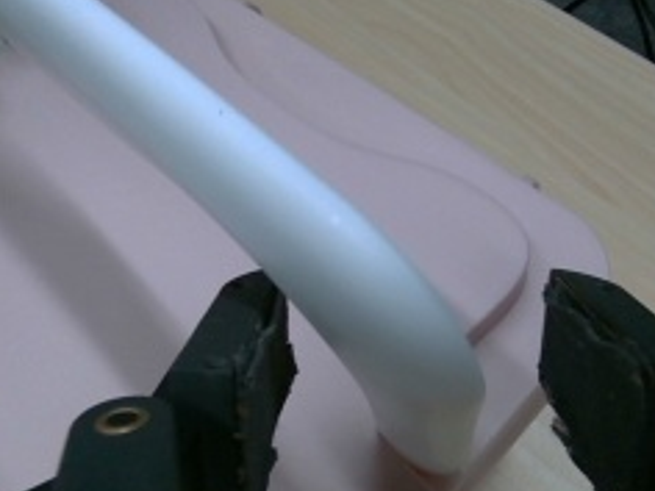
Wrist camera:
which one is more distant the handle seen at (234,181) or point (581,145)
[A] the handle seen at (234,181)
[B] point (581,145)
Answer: B
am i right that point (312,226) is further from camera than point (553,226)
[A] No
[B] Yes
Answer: A
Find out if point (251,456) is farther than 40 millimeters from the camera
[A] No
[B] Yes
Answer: B
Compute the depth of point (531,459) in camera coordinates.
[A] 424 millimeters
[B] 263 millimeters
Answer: B
